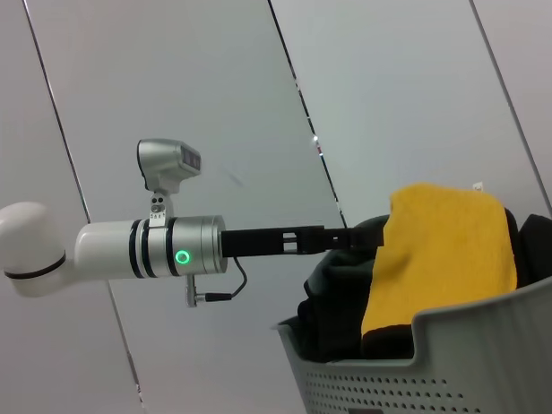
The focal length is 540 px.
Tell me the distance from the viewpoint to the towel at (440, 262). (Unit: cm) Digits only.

47.1

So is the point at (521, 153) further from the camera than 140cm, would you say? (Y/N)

N

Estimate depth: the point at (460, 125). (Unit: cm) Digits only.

68.4

